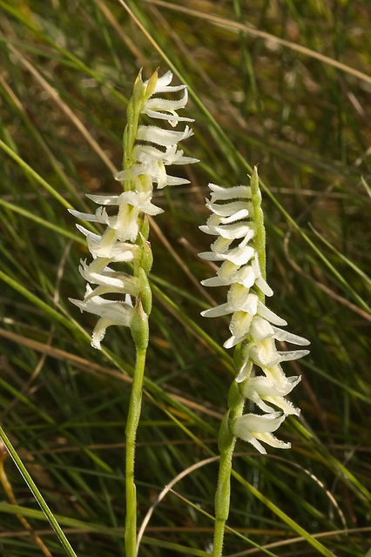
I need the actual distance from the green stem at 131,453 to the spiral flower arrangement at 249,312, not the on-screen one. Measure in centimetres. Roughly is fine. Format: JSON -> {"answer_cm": 3}
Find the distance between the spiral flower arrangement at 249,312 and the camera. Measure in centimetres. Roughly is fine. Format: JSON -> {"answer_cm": 18}
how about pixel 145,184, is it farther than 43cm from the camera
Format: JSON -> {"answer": false}
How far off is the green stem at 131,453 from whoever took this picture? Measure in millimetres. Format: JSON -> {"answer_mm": 183}
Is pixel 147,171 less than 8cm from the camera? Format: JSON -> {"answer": false}
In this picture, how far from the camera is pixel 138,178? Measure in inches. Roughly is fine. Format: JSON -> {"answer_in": 7}
